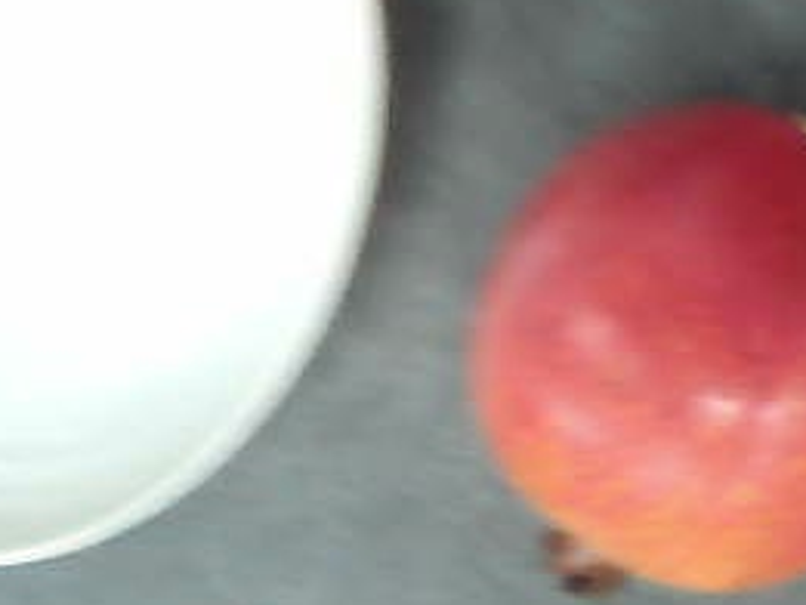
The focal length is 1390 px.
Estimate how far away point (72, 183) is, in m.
0.316
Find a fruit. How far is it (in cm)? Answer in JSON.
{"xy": [724, 331], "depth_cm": 20.0}
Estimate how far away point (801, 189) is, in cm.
21.3
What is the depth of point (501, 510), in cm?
28.7
